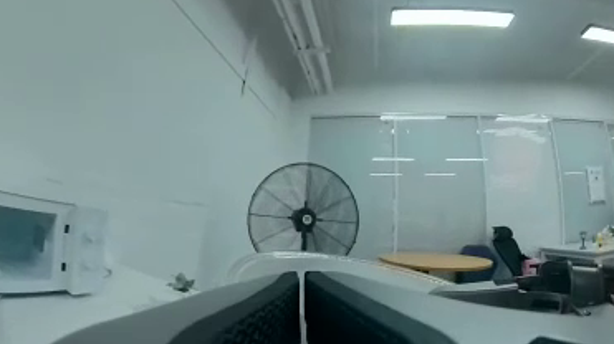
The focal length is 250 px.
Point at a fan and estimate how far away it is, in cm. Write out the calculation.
Position in the image: (303, 207)
Opposite edges: (249, 207), (356, 210)
Apparent size = √((356 − 249)² + (210 − 207)²) = 107 px
True size ≈ 70.1 cm
Distance = focal length × true size ÷ apparent size = 250 × 70.1 ÷ 107 = 163.8 cm
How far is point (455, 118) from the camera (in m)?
2.577
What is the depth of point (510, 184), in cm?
225.6
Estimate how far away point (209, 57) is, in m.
1.520
